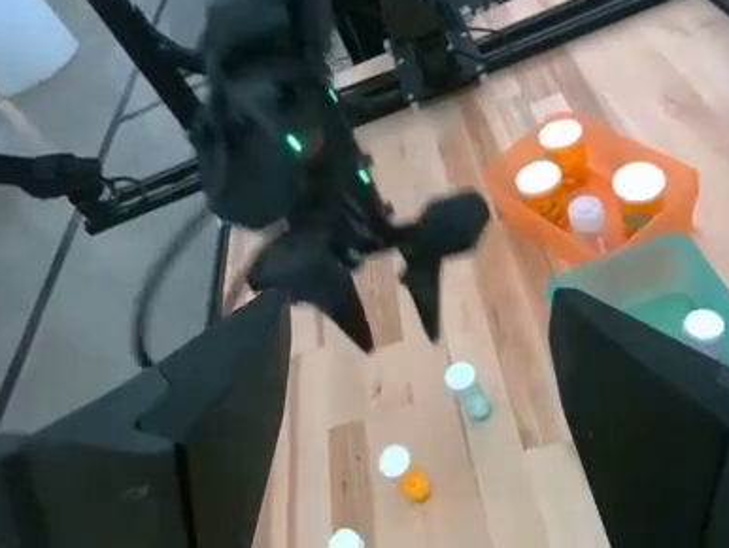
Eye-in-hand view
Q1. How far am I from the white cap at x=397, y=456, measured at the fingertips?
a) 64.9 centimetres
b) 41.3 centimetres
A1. b)

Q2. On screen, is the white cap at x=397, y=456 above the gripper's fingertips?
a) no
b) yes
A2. a)

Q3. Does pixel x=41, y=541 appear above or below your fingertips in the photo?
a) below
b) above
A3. a)

